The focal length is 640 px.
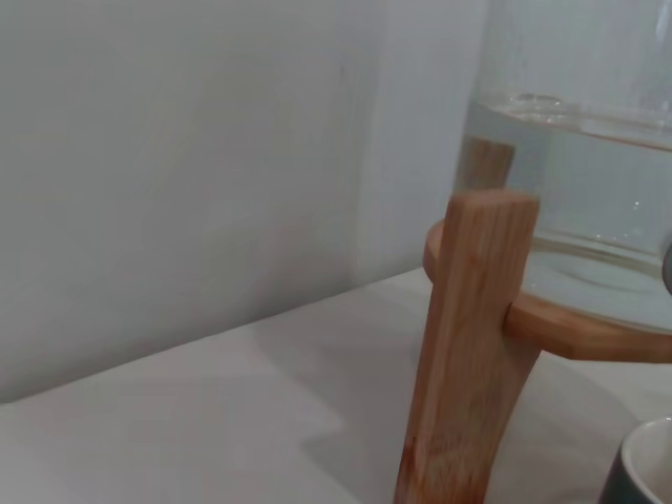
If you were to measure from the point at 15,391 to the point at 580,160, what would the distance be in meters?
0.282

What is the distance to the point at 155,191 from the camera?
1.112ft

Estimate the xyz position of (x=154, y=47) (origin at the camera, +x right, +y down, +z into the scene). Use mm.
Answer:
(-83, -99, 309)

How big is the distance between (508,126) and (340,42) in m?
0.180

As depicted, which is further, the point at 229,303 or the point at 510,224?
the point at 229,303

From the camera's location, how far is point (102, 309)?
34.3 centimetres

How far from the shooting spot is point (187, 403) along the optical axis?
1.060ft

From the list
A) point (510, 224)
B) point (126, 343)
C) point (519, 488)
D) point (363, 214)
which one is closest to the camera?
point (510, 224)

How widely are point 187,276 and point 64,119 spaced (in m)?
0.117

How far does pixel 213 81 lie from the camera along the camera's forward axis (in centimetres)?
33.9

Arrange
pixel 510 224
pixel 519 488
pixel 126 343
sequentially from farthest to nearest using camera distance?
pixel 126 343 > pixel 519 488 > pixel 510 224

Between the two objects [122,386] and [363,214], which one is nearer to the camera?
[122,386]

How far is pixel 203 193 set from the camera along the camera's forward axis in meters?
0.361

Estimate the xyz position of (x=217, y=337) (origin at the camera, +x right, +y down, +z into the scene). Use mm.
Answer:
(-67, 50, 385)

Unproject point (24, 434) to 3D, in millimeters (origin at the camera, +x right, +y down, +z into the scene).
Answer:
(-136, 80, 289)

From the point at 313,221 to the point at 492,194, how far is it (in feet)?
0.738

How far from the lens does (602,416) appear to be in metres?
0.357

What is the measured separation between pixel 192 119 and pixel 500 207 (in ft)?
0.617

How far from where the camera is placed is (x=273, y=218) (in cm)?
40.6

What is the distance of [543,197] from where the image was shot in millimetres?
232

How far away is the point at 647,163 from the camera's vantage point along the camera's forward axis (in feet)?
0.692

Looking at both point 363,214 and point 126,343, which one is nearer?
point 126,343

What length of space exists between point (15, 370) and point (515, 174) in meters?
0.255
